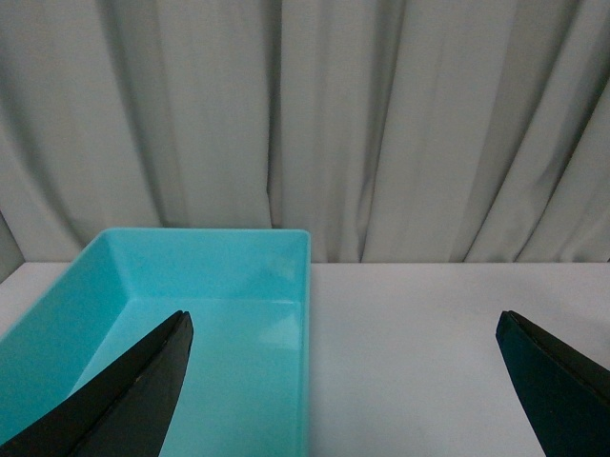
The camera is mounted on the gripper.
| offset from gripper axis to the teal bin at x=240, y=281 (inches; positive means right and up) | (-3.4, -8.4) |
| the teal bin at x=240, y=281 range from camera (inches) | 18.3 |
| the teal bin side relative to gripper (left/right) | left |
